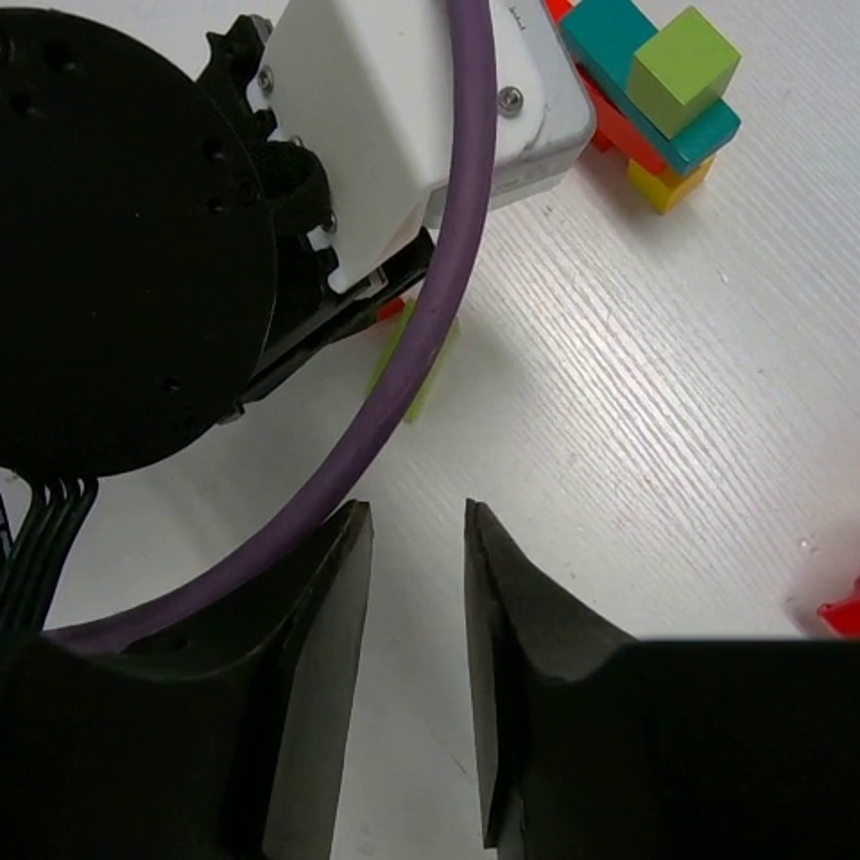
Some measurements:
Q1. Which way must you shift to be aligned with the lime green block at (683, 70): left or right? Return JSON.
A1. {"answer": "right"}

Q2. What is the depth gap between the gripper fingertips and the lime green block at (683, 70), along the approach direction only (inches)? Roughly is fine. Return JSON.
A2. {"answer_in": 6}

